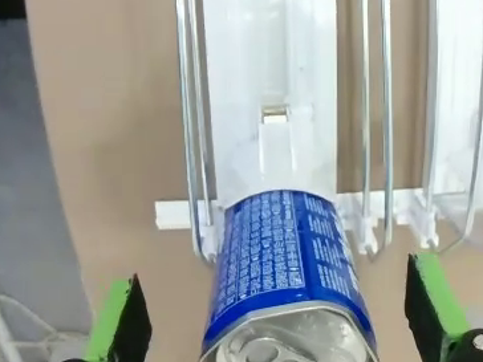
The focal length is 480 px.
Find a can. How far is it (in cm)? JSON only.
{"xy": [289, 345], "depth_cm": 12.5}
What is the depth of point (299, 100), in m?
0.24
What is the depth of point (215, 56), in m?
0.24
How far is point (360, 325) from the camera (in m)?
0.12
